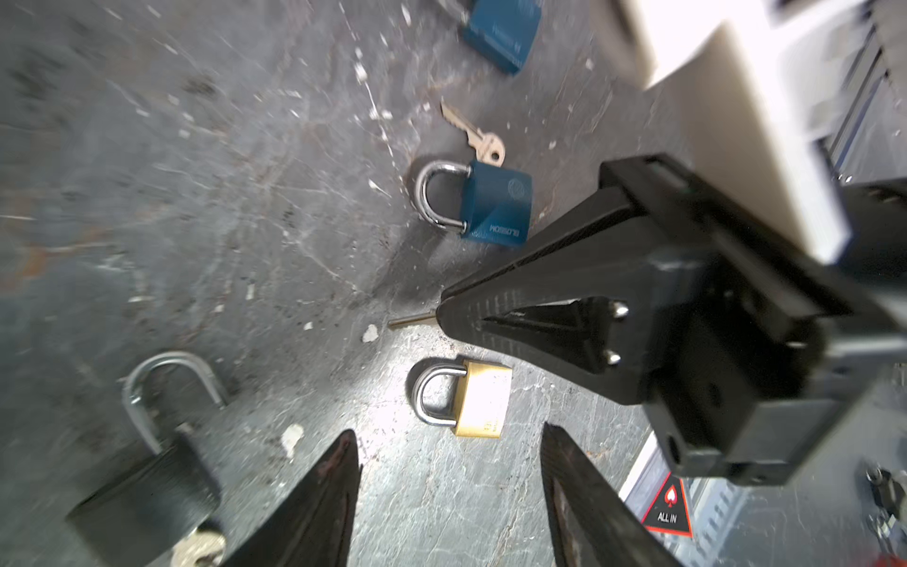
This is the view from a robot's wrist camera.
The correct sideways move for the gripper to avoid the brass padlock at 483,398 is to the left.
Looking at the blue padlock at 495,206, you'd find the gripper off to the left in this shot.
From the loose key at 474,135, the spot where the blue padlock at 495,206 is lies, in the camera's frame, 1 cm right, 4 cm down and 1 cm back.
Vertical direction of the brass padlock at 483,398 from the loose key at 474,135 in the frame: down
